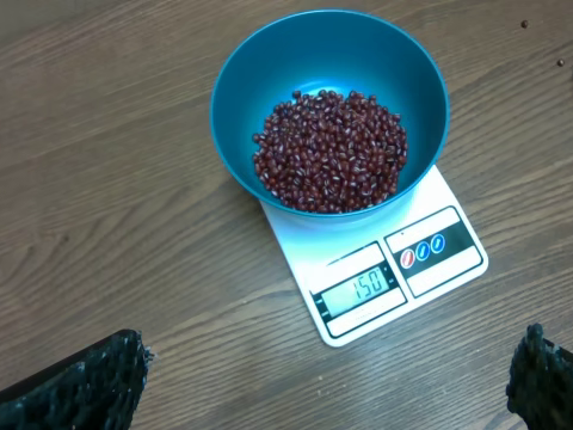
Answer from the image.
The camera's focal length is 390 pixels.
Input: Would the gripper have to move left or right to meet the scale at <376, 262>?
Output: right
Input: The gripper needs to line up with the bowl at <339, 51>; what side-to-side move does that take in meters?
Output: right by 0.004
Input: Distance from the jaw tips to the scale at <376, 262> along the approach axis in meters? Digits only.
Output: 0.200
Input: In the approach direction, what's the distance between the fingertips and the bowl at <339, 51> in meters? Digits only.
Output: 0.283
